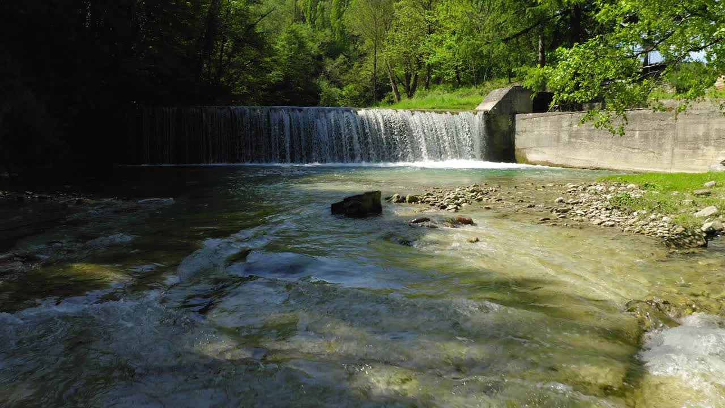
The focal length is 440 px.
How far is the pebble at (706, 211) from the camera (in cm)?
666.0
